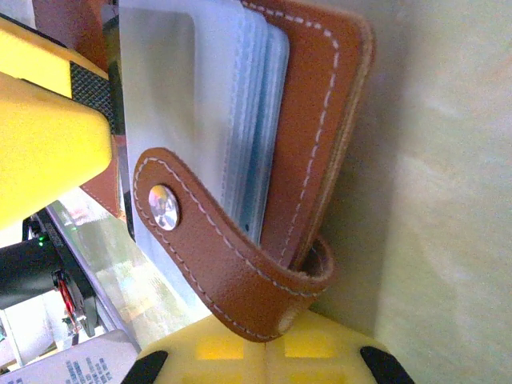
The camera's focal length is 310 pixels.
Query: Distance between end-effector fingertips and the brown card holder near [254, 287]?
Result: Around 4.6 cm, I'd say.
